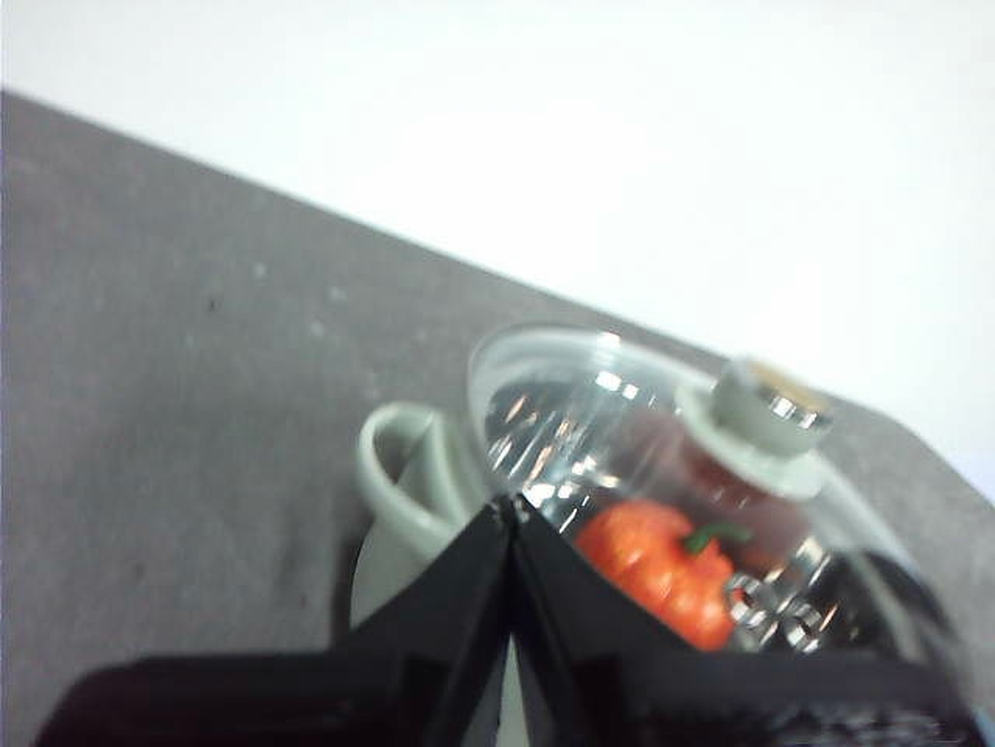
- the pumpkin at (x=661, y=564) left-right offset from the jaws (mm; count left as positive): -67
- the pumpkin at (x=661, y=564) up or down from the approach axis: down
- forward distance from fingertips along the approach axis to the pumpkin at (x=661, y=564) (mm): 149
